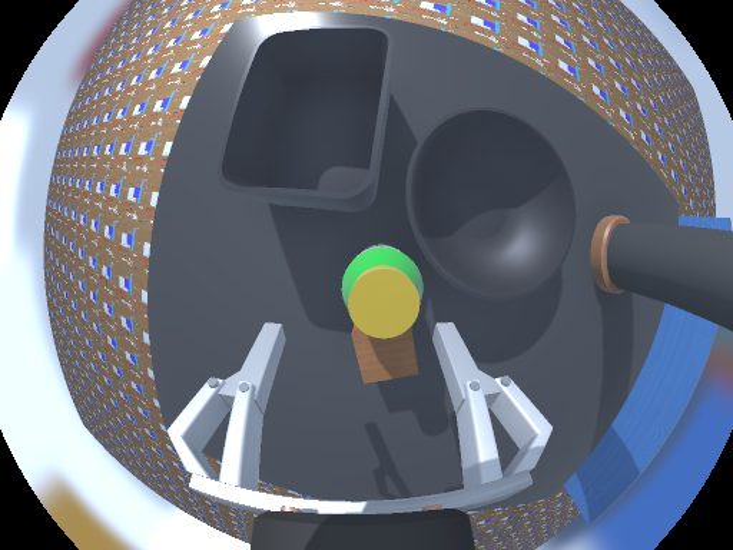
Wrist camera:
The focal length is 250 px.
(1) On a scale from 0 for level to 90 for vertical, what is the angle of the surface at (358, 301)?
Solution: Approx. 0 degrees
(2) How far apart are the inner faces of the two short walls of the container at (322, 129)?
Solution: Approx. 125 millimetres
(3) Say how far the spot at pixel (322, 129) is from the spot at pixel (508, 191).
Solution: Approx. 172 millimetres
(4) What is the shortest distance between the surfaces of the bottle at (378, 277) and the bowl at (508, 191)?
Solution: Approx. 9 millimetres
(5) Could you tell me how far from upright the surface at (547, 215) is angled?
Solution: Approx. 33 degrees
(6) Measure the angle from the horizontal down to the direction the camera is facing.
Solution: Approx. 81 degrees
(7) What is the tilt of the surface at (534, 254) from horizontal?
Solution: Approx. 57 degrees
